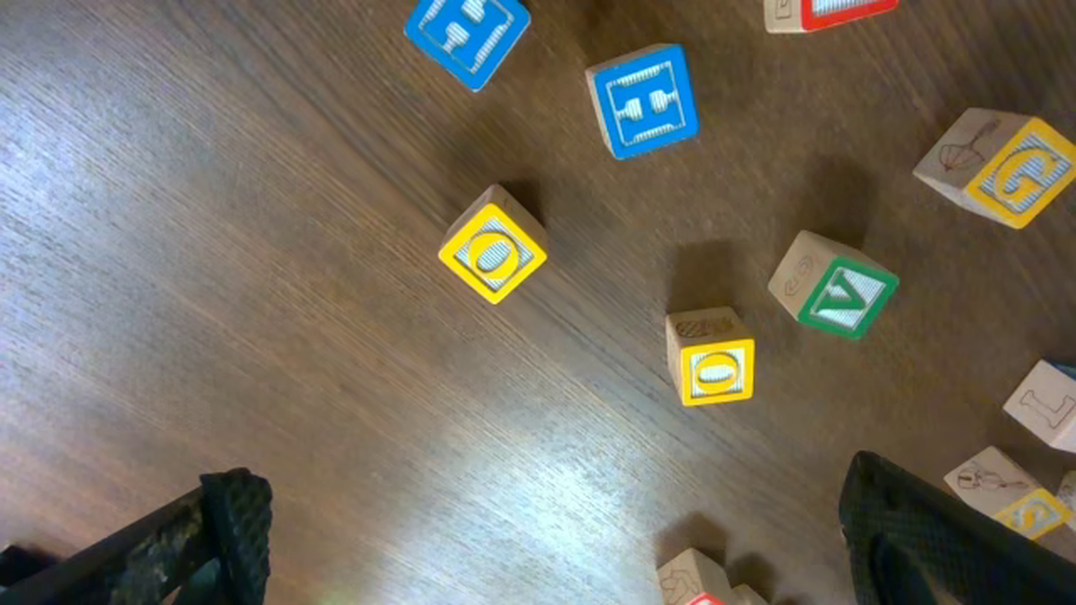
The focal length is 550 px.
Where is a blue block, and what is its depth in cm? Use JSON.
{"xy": [641, 89], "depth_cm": 18.1}
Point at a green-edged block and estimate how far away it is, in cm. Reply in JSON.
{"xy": [853, 291], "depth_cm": 21.2}
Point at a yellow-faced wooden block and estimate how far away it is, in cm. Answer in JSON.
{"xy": [708, 335], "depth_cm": 22.9}
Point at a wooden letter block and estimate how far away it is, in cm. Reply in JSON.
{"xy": [999, 160], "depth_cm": 18.8}
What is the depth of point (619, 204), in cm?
22.9
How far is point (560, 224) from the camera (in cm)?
23.3
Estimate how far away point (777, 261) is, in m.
0.240
